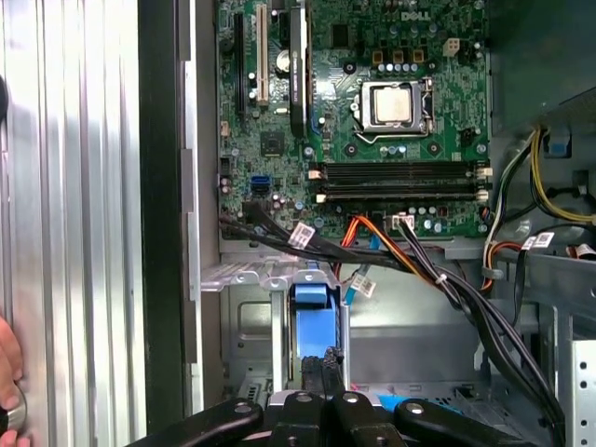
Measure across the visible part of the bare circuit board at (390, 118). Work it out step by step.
Real size ≈ 24.4 cm
Opposite edges: (220, 118), (487, 118)
Size in pixels = 487 - 220 = 267 px
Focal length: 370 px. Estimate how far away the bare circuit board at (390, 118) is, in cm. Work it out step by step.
Distance = focal length × real size / size in pixels = 370 × 24.4 / 267 = 33.8 cm
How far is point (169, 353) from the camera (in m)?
0.179
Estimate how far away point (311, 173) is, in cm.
31.4
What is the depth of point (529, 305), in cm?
34.0
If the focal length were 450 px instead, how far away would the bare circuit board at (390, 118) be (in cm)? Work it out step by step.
Distance = focal length × real size / size in pixels = 450 × 24.4 / 267 = 41.1 cm
